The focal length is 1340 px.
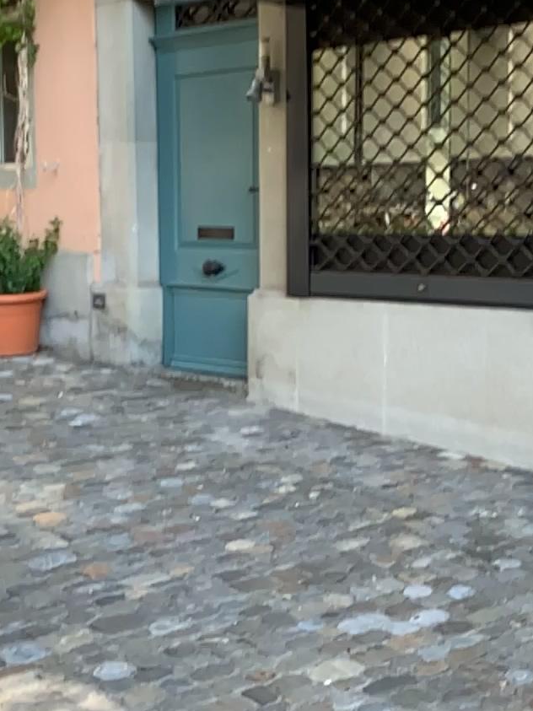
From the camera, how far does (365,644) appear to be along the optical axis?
3546mm

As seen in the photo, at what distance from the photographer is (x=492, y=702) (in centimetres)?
320

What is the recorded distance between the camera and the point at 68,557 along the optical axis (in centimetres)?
424

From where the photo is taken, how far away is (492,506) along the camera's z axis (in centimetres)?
490

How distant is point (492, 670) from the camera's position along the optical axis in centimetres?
339

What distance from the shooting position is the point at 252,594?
3920 millimetres
